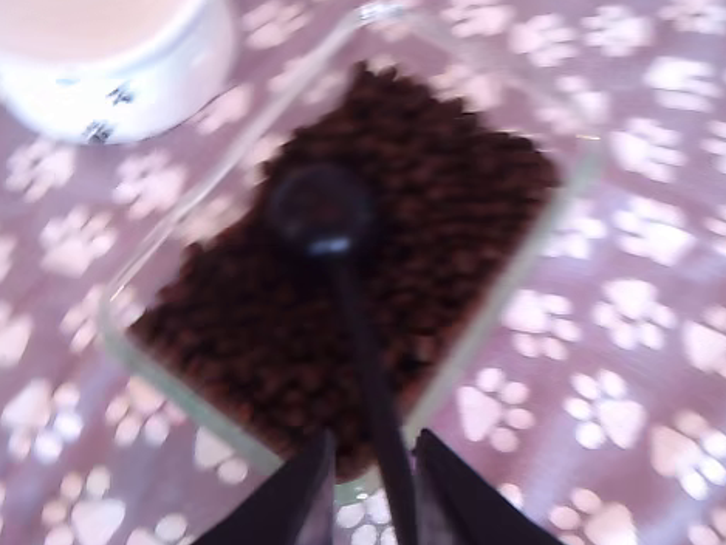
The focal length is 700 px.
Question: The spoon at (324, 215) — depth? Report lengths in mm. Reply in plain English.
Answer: The depth of the spoon at (324, 215) is 258 mm.

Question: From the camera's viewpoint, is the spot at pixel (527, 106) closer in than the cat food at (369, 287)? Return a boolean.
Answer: false

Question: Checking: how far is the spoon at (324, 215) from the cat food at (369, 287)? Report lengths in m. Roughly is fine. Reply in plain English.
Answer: The distance from the spoon at (324, 215) to the cat food at (369, 287) is 0.03 m.

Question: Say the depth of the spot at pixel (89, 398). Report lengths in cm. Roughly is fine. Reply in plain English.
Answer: Seen from the camera, the spot at pixel (89, 398) lies at a depth of 29 cm.

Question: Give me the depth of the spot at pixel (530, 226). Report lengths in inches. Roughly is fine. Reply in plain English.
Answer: The camera is separated from the spot at pixel (530, 226) by 11 in.

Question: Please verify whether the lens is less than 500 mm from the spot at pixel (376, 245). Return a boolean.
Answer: true

